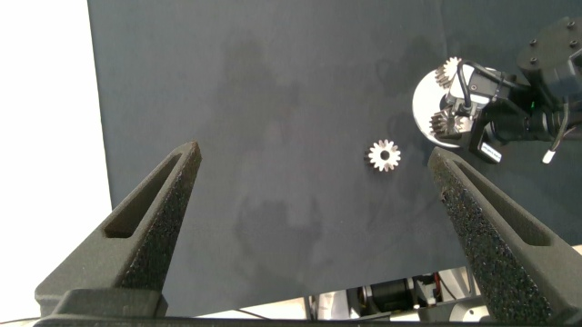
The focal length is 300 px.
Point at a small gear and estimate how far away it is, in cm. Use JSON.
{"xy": [385, 153], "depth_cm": 46.9}
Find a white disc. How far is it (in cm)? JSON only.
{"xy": [429, 92], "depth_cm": 49.9}
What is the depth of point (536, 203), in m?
0.502
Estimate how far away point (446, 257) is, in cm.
48.5
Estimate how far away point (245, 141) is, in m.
0.482
